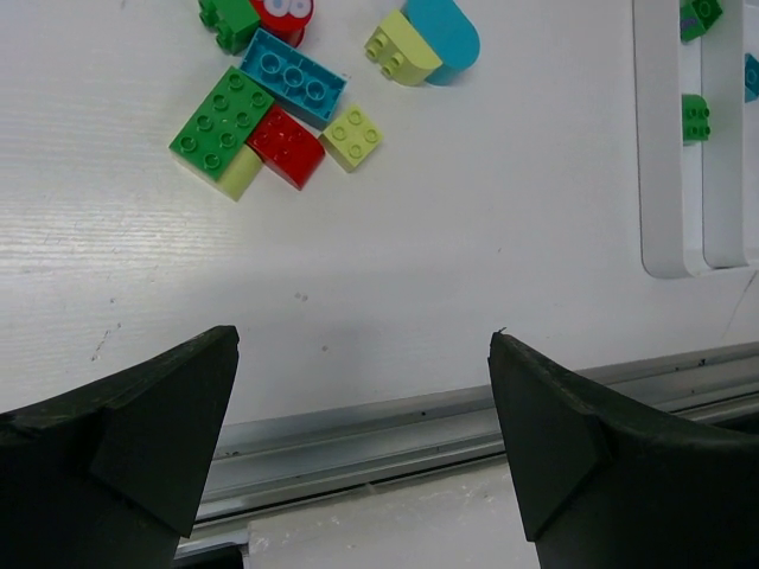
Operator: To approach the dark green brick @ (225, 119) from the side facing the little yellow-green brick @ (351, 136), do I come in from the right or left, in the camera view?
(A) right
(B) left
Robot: (A)
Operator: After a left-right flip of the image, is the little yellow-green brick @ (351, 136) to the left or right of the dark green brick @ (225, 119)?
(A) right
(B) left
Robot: (B)
